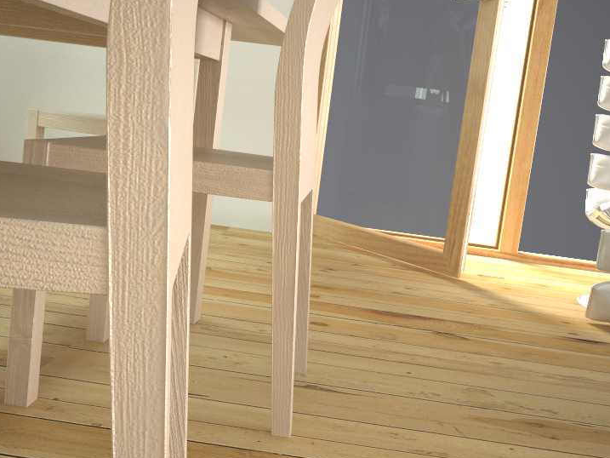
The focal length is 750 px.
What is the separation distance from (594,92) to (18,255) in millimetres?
3136

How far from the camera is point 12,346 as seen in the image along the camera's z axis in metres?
1.25

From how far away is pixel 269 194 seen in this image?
1205 millimetres

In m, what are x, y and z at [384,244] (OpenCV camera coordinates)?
(0.32, 0.06, 2.98)

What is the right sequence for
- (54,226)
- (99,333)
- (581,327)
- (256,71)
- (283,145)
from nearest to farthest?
(54,226), (283,145), (99,333), (581,327), (256,71)

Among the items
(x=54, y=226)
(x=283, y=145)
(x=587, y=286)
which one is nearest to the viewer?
(x=54, y=226)

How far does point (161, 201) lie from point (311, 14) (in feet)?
2.31

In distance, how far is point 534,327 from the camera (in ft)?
7.22

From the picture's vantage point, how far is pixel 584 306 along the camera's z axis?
8.45 feet

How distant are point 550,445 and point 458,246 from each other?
4.56ft

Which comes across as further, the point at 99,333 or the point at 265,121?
the point at 265,121

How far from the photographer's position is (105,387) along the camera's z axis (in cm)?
138

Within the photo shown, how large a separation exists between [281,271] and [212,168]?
20 cm

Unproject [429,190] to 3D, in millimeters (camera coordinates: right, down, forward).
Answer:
(468, -146, 2827)

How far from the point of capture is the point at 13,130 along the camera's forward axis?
335cm

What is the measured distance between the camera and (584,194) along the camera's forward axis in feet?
10.9

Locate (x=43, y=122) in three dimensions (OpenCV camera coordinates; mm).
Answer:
(-819, -335, 2373)

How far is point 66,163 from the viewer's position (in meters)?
1.20

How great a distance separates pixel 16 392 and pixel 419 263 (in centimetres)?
184

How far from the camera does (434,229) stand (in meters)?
2.81

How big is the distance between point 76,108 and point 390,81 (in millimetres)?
1385

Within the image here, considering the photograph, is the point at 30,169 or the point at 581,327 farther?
the point at 581,327

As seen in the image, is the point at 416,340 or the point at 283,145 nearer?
the point at 283,145
